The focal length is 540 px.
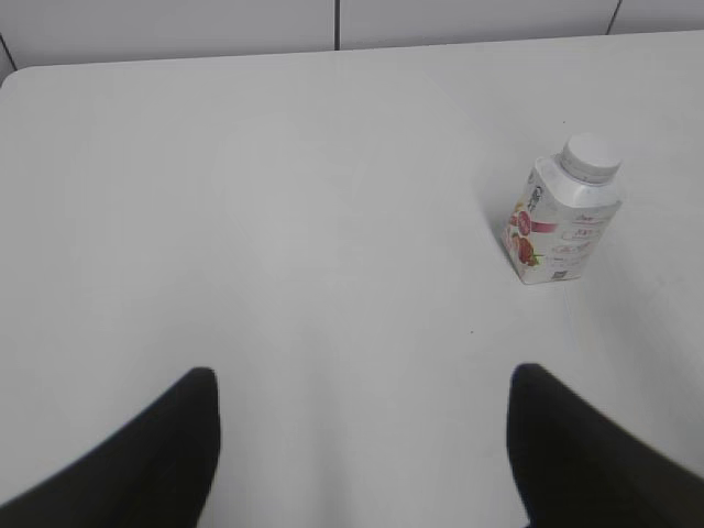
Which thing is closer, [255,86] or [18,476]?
[18,476]

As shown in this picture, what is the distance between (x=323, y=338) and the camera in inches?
11.48

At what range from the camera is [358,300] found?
1.008 feet

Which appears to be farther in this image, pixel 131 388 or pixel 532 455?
pixel 131 388

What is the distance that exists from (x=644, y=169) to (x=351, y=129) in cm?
21.7

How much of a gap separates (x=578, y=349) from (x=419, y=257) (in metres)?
0.100

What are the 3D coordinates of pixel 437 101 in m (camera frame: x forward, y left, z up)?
(0.441, -0.069, 0.117)

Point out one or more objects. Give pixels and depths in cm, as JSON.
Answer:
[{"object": "bottle", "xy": [561, 223], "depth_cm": 27.5}, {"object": "cap", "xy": [591, 157], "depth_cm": 26.4}]

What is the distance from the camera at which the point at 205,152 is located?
0.393 meters

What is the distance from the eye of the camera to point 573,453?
85mm

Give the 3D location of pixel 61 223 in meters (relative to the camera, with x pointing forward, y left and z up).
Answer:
(0.344, 0.183, 0.014)

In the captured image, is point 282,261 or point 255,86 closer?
point 282,261

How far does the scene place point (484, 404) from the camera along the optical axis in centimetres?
27.2

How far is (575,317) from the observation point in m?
0.301

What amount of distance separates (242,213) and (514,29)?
0.401 metres

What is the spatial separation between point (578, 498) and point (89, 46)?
58.9cm

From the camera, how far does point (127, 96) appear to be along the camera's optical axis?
448 millimetres

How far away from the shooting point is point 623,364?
29.0 centimetres
